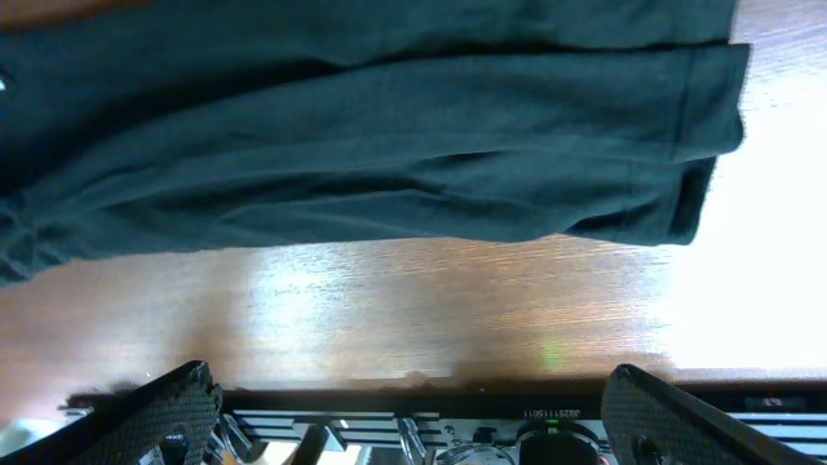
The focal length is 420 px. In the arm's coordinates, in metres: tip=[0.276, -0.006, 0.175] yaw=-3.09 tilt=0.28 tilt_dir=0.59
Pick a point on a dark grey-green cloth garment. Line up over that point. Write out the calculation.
Dark grey-green cloth garment: at (222, 123)
Going straight down, the gripper lands at: (483, 136)
Error right in the image ≈ -0.170 m
Error up in the image ≈ -0.008 m (measured in the arm's xy plane; from this camera angle, the point appears above the landing spot)
Image right, in the arm's axes = (cos(yaw), sin(yaw)) = (cos(-3.09), sin(-3.09)) = (-0.999, -0.052)
Image up, in the arm's axes = (-sin(yaw), cos(yaw)) = (0.052, -0.999)
Move = error right × image right + error up × image up = -0.170 × (-0.999, -0.052) + (-0.008) × (0.052, -0.999) = (0.169, 0.017) m
Target = tip + move = (0.276, -0.006) + (0.169, 0.017) = (0.445, 0.011) m
Length of the move = √(0.169² + 0.017²) = 0.170 m
Lined up before the move (within 0.02 m)? 0.170 ≥ 0.02, so no
